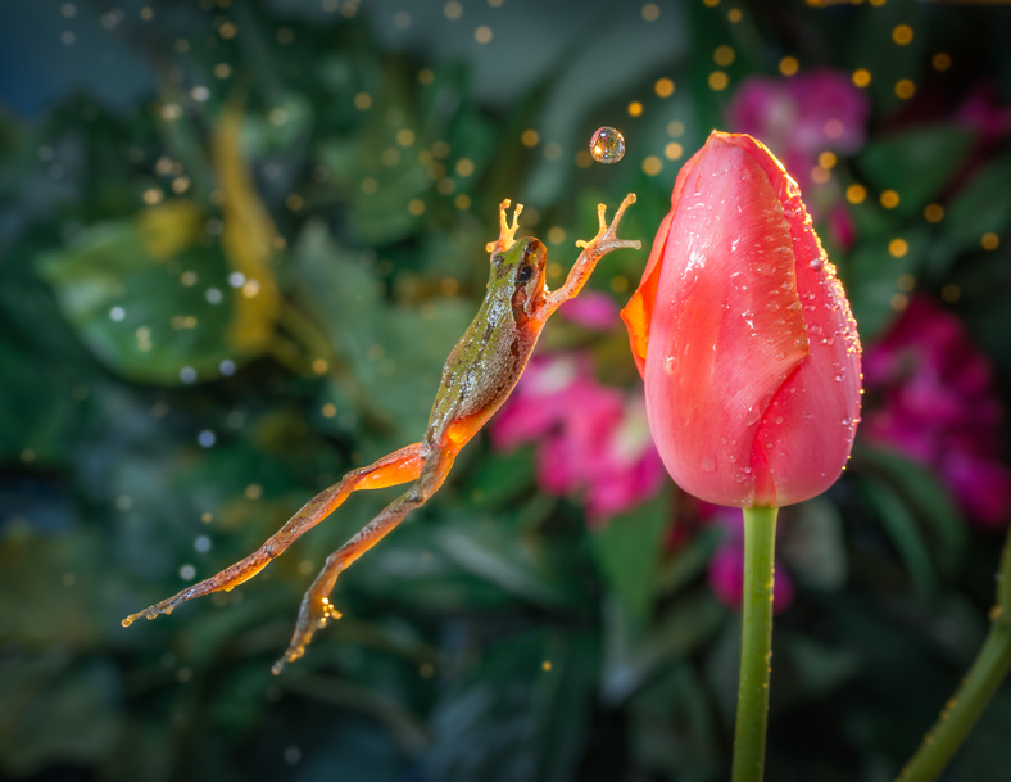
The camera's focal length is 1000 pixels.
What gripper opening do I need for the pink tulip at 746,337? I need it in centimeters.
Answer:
3.5cm.
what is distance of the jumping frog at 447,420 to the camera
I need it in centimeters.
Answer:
16.0cm.
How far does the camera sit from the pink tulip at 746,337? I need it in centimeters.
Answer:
15.6cm.
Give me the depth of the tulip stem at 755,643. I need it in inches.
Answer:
6.3in.
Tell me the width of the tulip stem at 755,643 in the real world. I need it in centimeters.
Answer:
0.5cm.
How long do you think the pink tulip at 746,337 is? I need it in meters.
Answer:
0.059m.
